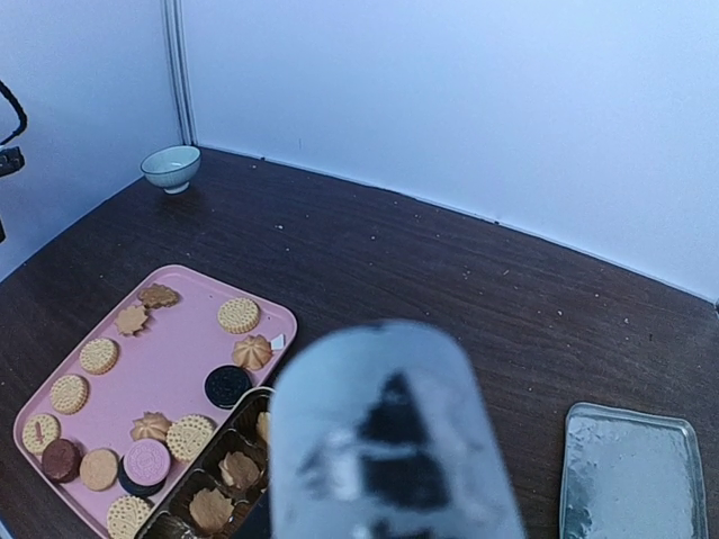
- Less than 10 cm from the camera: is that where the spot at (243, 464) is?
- no
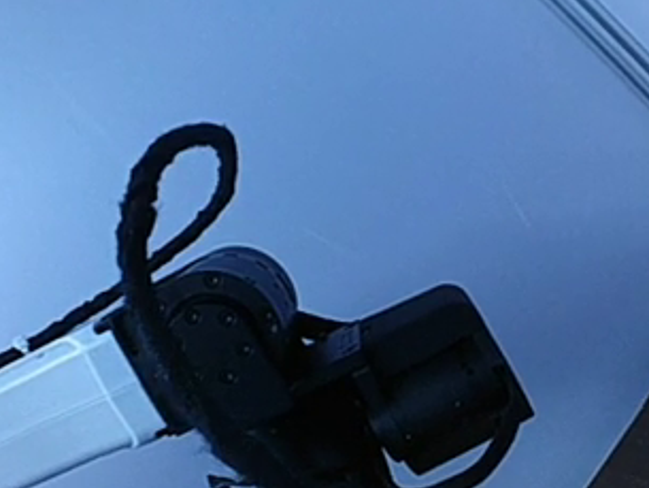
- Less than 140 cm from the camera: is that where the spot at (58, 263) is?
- yes
